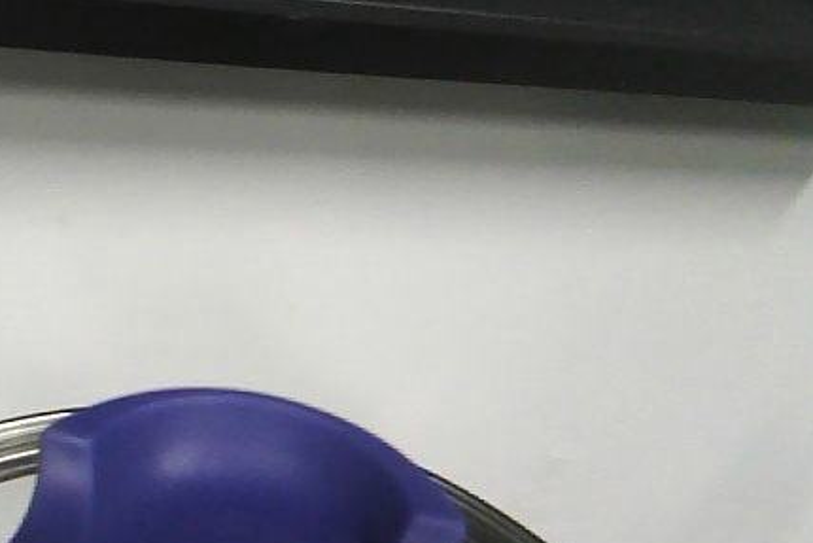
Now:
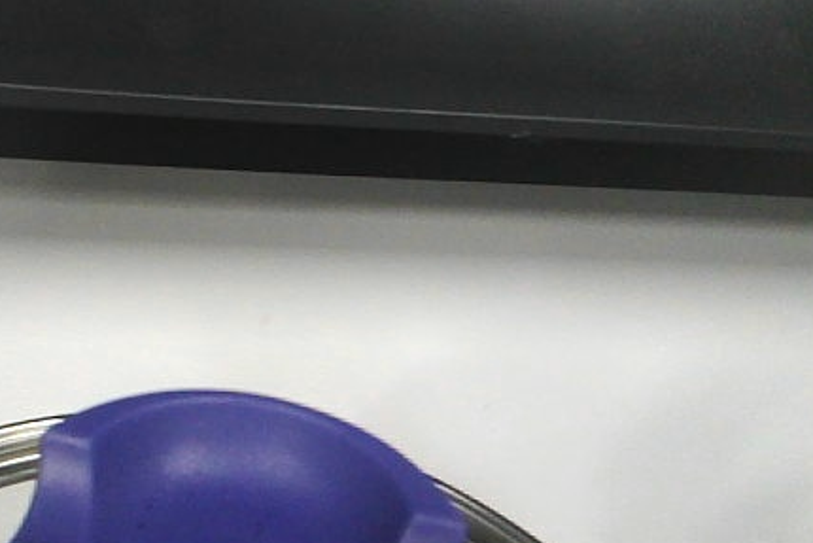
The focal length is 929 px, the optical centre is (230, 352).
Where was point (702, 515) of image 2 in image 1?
[503, 408]
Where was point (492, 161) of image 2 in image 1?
[291, 43]
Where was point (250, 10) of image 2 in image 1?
out of view
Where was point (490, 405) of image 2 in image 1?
[306, 302]
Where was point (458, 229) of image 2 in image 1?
[272, 120]
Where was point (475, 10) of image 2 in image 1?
out of view
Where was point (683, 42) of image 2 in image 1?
out of view
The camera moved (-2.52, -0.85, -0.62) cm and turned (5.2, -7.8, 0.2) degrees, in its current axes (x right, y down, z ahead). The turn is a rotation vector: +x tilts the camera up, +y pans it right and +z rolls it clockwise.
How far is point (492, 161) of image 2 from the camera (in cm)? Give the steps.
Same point in image 1: (291, 43)
Lens distortion: small
Without the rotation = (291, 43) rotated by (-5.2, 7.8, -0.2) degrees = (416, 129)
Shift in x = 416 - 492 = -76 px
Pixels from centre = 416 - 230 = 186 px
Depth = (focal length · move right - pixels from centre · move ahead) / shift = (929 · (-2.52) - 186 · (-0.62)) / (-76) = (-2341.08 - (-115.32)) / (-76) = -2225.76 / (-76) = 29.3 cm
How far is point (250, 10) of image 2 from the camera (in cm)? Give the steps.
Same point in image 1: out of view, so can't triangulate
Estimated depth ≈ 28.9 cm
